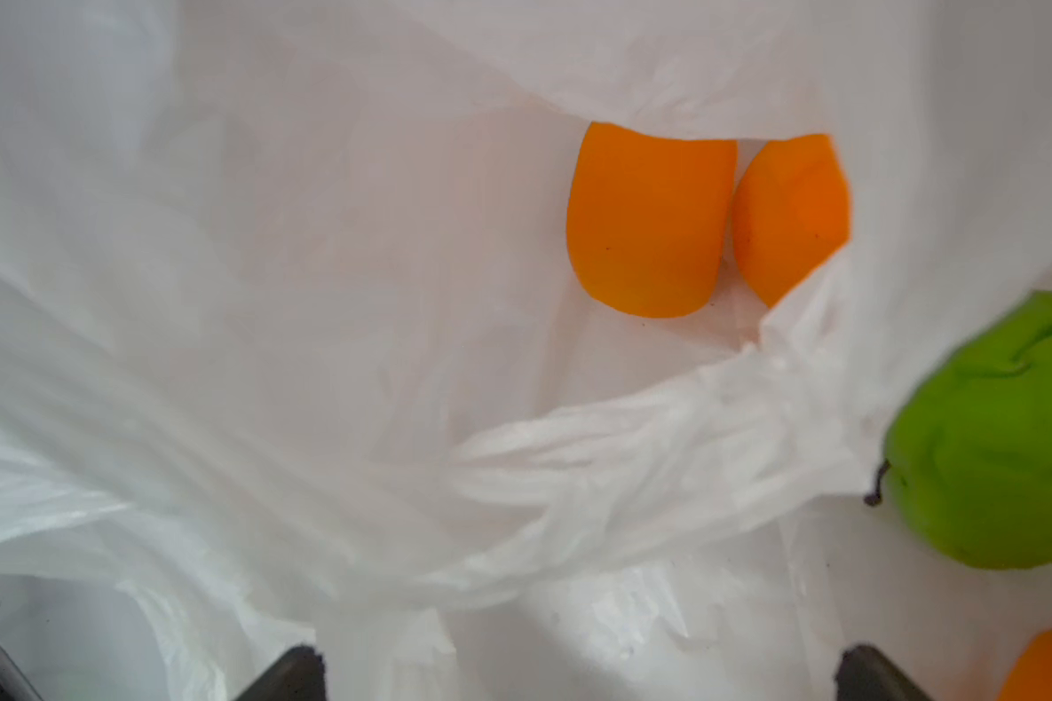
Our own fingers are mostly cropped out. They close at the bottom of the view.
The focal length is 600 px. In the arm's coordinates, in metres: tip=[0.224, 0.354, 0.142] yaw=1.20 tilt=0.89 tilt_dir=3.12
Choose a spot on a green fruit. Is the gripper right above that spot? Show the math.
Green fruit: at (1036, 437)
Where the gripper would land: (709, 623)
Gap right in the picture ≈ 0.088 m
Gap up in the picture ≈ 0.043 m
Picture right, in the arm's axes = (cos(yaw), sin(yaw)) = (cos(1.20), sin(1.20)) = (0.362, 0.932)
Picture up, in the arm's axes = (-sin(yaw), cos(yaw)) = (-0.932, 0.362)
Move = gap right × picture right + gap up × picture up = 0.088 × (0.362, 0.932) + 0.043 × (-0.932, 0.362) = (-0.008, 0.098) m
Goal = tip + move = (0.224, 0.354) + (-0.008, 0.098) = (0.216, 0.452) m
Length of the move = √((-0.008)² + 0.098²) = 0.098 m
Lined up (within 0.02 m)? 0.098 ≥ 0.02, so no
